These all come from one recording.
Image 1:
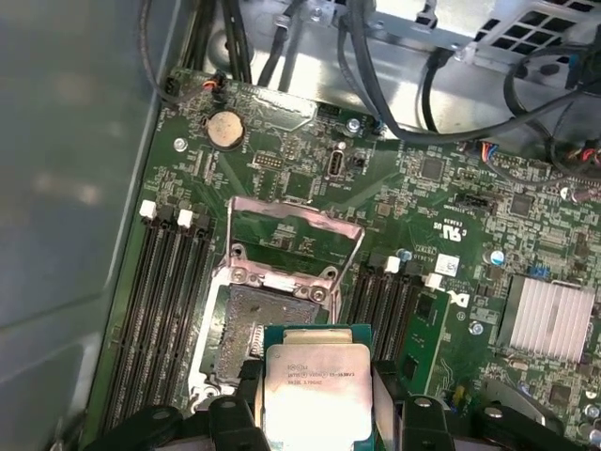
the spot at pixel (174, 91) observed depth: 20.6 centimeters.
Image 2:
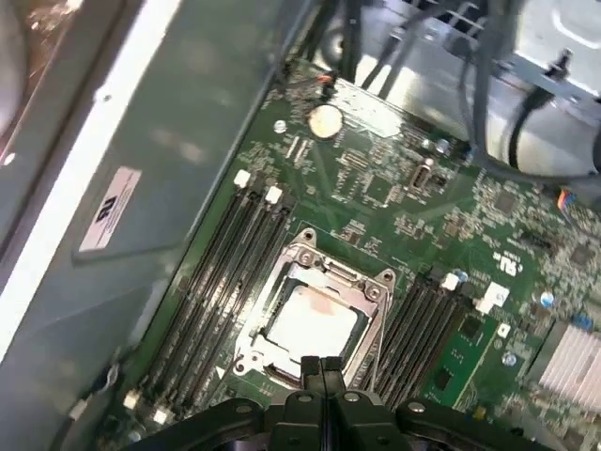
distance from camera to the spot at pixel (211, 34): 12.9 centimeters.
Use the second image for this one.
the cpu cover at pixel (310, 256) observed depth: 22.7 centimeters.
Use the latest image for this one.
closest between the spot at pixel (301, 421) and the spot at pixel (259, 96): The spot at pixel (301, 421).
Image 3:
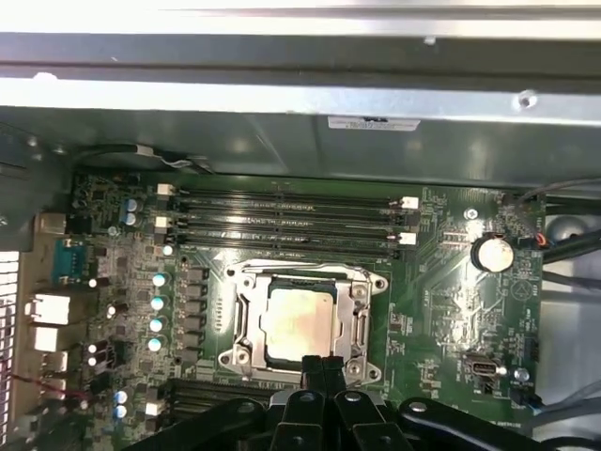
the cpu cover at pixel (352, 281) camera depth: 22.7 centimeters.
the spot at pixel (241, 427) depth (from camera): 10.1 centimeters.
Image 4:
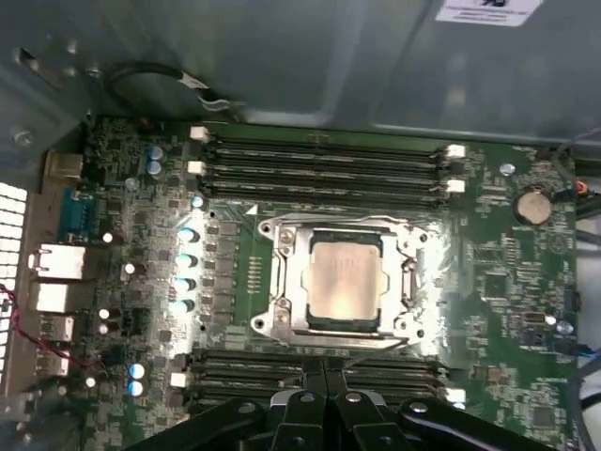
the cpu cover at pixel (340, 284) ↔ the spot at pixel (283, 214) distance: 5.3 centimeters.
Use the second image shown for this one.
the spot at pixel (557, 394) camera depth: 23.0 centimeters.
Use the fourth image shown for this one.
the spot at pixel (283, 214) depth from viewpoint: 22.2 centimeters.
